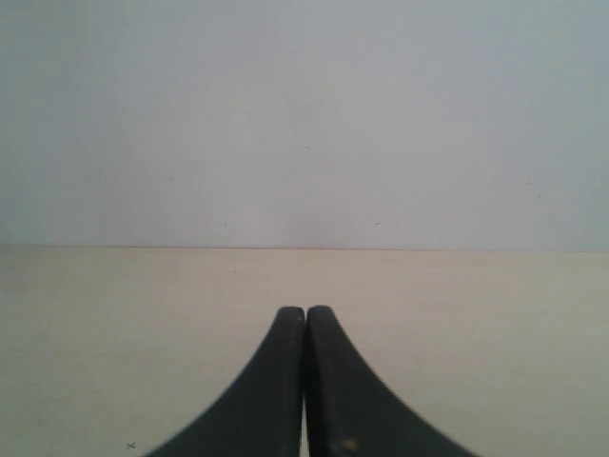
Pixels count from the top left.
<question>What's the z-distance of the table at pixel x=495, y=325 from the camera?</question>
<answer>515 millimetres</answer>
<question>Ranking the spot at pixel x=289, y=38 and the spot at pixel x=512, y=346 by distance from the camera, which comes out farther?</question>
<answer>the spot at pixel x=289, y=38</answer>
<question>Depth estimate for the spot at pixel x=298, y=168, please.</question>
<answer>684 millimetres</answer>
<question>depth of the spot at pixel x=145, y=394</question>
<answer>483 millimetres</answer>
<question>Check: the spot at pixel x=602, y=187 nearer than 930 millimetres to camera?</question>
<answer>yes</answer>
